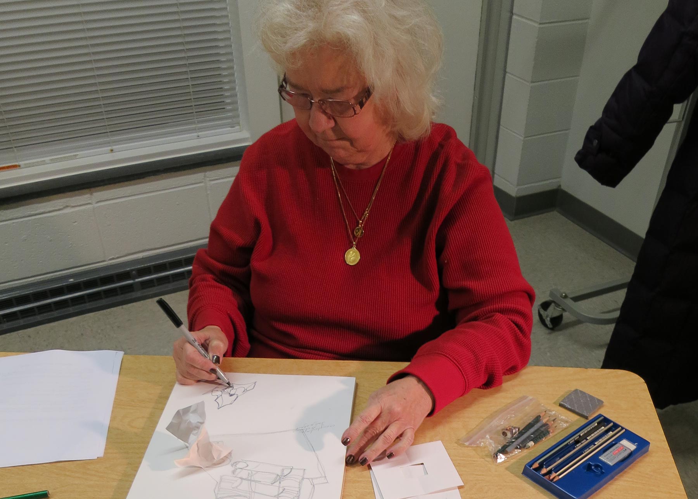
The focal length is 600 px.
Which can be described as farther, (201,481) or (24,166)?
(24,166)

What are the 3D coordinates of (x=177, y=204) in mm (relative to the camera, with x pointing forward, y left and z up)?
(2457, 700, 183)

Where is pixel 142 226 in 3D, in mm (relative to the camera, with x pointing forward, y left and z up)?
(2438, 837, 95)

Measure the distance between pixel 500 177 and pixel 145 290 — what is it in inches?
70.2

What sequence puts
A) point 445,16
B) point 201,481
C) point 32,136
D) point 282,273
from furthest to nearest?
point 445,16, point 32,136, point 282,273, point 201,481

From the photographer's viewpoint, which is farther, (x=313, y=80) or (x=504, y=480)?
(x=313, y=80)

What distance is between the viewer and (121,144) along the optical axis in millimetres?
2334

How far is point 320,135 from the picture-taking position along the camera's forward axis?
1.07m

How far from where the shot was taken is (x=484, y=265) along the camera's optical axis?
104 cm

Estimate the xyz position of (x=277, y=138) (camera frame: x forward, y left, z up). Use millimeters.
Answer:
(1216, 144, 224)

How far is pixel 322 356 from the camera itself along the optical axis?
1.16 metres

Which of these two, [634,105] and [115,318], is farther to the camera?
[115,318]

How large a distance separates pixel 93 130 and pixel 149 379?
1539 millimetres

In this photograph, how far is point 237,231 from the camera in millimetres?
1205

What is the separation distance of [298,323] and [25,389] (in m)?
0.48

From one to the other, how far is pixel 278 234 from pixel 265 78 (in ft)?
4.38

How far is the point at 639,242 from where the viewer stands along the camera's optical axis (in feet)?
8.68

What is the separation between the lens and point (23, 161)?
7.27 ft

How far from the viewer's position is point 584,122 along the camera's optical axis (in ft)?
9.23

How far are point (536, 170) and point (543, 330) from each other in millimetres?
956

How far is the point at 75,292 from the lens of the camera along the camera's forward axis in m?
2.41

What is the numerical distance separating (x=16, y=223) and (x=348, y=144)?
167cm

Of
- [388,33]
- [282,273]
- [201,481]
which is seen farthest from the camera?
[282,273]
